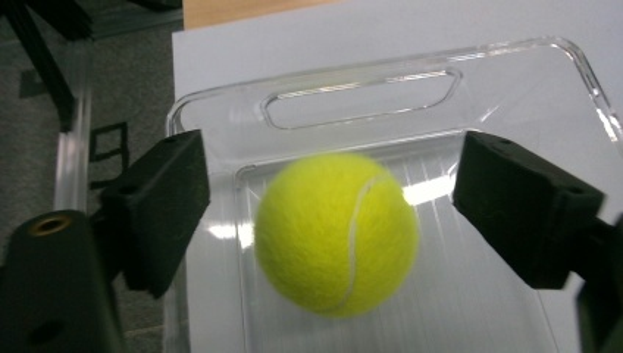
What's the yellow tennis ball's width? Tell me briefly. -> About 66 millimetres.
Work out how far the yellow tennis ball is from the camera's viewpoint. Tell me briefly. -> Depth: 112 millimetres.
